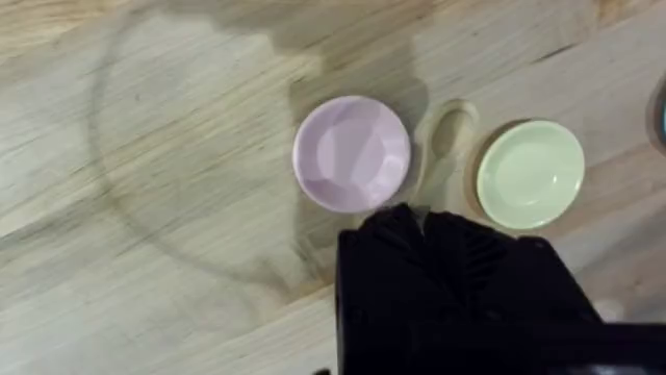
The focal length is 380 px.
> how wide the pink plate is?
8.0 cm
